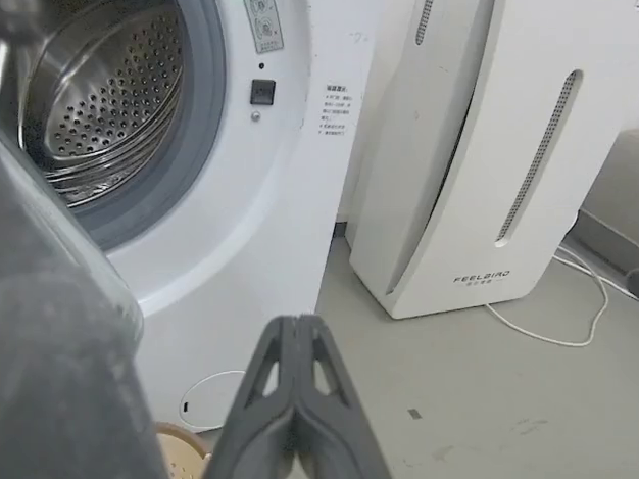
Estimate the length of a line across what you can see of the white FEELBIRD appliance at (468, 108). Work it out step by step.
Real size: about 40.8 cm
Endpoints: (392, 85), (609, 151)
Size in pixels = sqrt((609 - 392)^2 + (151 - 85)^2) = 227 px
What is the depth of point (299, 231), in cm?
53.2
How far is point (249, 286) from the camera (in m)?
0.555
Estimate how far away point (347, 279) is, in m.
1.086
